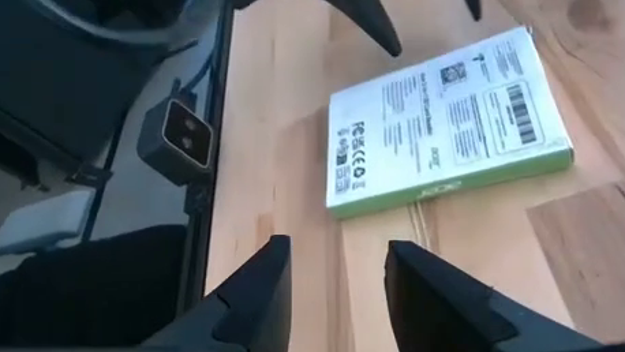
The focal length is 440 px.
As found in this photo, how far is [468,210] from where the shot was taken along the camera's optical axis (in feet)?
0.690

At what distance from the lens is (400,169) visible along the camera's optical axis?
227 millimetres

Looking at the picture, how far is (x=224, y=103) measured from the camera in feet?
1.234

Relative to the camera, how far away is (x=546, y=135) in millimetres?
195

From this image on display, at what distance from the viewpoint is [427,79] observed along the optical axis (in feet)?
0.824

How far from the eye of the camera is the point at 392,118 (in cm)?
25.0

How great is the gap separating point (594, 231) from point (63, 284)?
2.033ft

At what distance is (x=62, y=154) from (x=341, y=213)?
2.361 meters

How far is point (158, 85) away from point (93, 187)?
69.3 centimetres

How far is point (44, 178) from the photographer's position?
251.4 centimetres

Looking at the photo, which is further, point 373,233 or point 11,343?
point 11,343

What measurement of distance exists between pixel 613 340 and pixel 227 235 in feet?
0.676

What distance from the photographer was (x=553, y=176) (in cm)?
19.9

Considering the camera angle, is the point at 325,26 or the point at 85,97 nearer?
the point at 325,26

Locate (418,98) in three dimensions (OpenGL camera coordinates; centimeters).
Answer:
(5.8, 4.3, -24.7)

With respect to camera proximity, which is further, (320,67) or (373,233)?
(320,67)

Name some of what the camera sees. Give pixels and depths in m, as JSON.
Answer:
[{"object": "green-edged packet", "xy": [446, 122], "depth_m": 0.228}]

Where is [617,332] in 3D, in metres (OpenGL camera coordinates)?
(0.107, -0.055, -0.157)
